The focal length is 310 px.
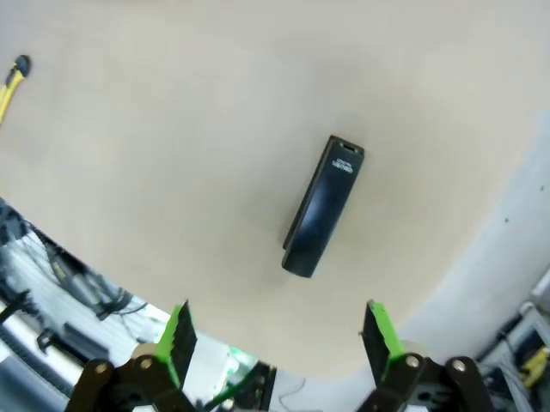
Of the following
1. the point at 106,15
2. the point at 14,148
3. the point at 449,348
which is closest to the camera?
the point at 106,15

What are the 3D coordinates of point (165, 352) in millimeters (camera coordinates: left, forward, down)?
(38, 97, 49)

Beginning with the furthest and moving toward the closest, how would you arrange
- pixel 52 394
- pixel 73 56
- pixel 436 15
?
pixel 52 394, pixel 73 56, pixel 436 15

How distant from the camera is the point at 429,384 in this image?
81mm

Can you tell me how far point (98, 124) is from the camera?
0.971ft

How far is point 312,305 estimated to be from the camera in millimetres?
335

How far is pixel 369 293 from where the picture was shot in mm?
318

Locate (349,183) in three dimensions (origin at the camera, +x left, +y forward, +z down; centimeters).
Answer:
(-5.8, 23.8, -2.3)

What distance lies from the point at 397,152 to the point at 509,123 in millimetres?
122

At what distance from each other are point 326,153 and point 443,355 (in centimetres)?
176.9

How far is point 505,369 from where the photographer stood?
1.138m

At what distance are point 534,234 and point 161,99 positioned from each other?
163.9 centimetres

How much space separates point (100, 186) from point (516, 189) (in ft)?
4.925

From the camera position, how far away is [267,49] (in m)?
0.245

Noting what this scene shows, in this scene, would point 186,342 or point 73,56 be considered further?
point 73,56

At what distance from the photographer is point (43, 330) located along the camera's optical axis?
66.4cm

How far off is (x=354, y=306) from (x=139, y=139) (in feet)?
0.957

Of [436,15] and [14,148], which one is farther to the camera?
[14,148]

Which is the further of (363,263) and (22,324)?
(22,324)

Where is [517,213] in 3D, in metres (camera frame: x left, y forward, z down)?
(-1.120, 1.128, 0.000)

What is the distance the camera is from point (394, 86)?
0.239m

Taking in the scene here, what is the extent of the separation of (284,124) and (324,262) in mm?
142

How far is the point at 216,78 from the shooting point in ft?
0.858
